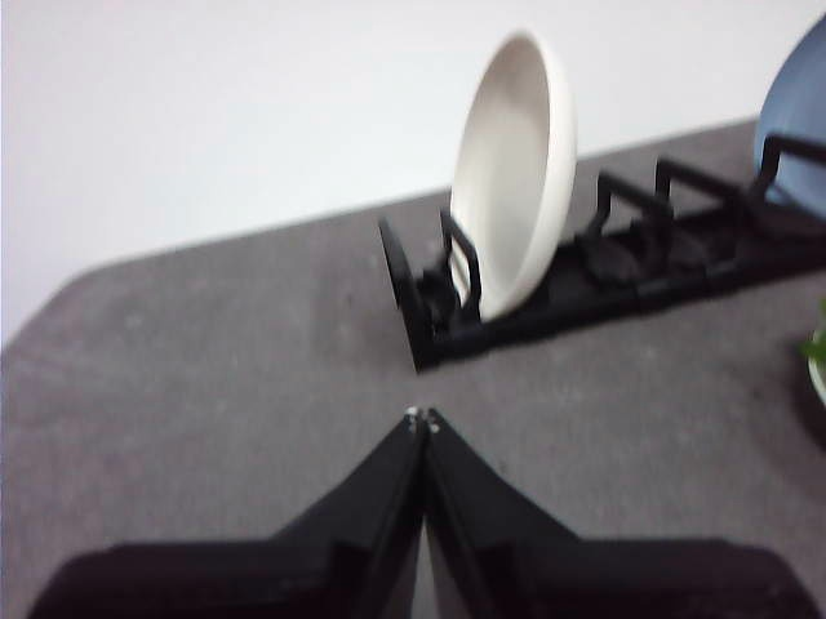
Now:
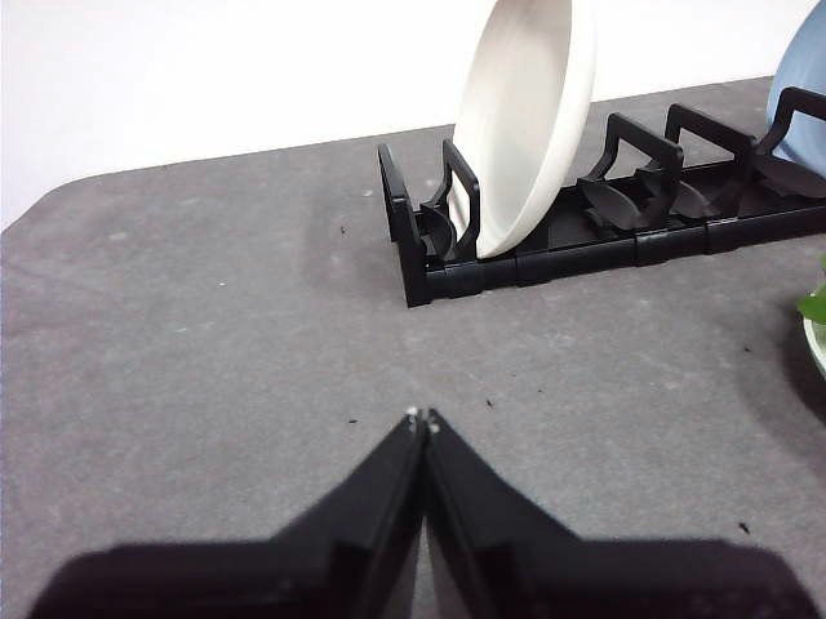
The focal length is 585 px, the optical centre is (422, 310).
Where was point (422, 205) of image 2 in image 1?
[425, 272]
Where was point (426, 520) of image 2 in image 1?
on the gripper
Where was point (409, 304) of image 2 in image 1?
[418, 371]
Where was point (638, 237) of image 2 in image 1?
[638, 289]
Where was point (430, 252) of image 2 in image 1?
[435, 317]
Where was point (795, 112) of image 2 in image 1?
[782, 155]
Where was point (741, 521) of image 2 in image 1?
hidden
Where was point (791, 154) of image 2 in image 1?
[782, 195]
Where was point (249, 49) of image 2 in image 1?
[253, 135]
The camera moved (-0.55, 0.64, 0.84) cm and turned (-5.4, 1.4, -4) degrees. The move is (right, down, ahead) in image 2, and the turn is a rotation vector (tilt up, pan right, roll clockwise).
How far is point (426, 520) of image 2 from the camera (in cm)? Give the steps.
In image 1: it moves with the camera, so can't triangulate
Estimated depth ≈ 11.7 cm
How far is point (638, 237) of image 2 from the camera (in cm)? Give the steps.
In image 1: (638, 289)
Lens distortion: small
Without the rotation = (638, 289) rotated by (5.4, -1.4, 4) degrees = (626, 249)
Parallax in x = 626 − 638 = -12 px
Pixels from centre = 626 − 422 = 204 px
Depth = (focal length × move right − pixels from centre × move ahead) ÷ parallax = (585 × (-0.55) − 204 × 0.84) ÷ (-12) = (-321.75 − 171.36) ÷ (-12) = -493.11 ÷ (-12) = 41.1 cm
